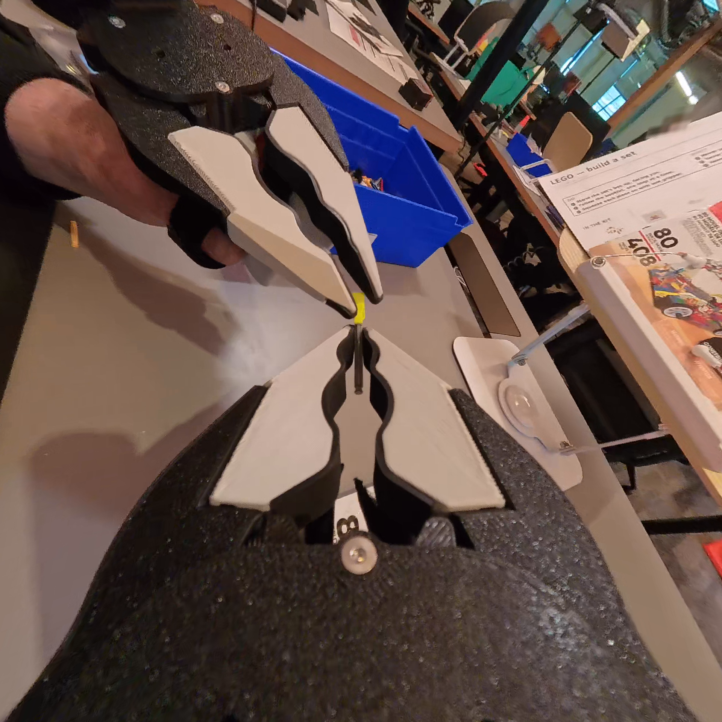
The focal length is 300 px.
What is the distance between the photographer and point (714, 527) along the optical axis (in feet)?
4.307

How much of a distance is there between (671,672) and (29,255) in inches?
28.23

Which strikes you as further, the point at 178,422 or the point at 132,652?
the point at 178,422

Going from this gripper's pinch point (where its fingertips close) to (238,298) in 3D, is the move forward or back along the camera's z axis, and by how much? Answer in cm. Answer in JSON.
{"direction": "forward", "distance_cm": 13.7}

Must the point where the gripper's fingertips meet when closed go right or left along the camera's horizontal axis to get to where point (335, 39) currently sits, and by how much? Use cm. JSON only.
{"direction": "left", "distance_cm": 5.3}

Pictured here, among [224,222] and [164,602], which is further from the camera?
[224,222]

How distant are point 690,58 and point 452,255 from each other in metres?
8.198

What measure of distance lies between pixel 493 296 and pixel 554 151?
187.5 centimetres

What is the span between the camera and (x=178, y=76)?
0.411 ft

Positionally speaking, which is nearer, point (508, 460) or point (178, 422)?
point (508, 460)

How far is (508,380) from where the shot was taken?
0.437 metres

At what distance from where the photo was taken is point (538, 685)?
3.9cm

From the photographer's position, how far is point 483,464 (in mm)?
72

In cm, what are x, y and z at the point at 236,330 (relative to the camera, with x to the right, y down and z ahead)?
(-11.2, -2.7, 27.2)

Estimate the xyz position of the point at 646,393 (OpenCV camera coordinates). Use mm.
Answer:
(263, 30, 279)

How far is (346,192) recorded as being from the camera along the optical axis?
0.146 meters

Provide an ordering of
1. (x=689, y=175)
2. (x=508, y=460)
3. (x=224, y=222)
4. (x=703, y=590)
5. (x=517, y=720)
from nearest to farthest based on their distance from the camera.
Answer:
1. (x=517, y=720)
2. (x=508, y=460)
3. (x=224, y=222)
4. (x=689, y=175)
5. (x=703, y=590)

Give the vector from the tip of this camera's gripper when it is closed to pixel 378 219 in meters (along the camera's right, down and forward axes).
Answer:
(0.019, -0.148, 0.196)

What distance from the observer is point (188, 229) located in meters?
0.151

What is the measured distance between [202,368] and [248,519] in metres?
0.211

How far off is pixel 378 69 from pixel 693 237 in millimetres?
731

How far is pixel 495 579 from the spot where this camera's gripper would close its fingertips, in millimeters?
117

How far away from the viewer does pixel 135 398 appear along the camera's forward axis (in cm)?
20.9

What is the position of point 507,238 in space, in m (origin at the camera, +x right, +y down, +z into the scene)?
(1.057, -0.886, 2.192)

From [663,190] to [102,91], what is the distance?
49.1 cm

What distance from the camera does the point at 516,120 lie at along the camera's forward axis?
147.18 inches

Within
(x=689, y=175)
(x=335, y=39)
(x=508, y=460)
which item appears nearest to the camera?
(x=508, y=460)
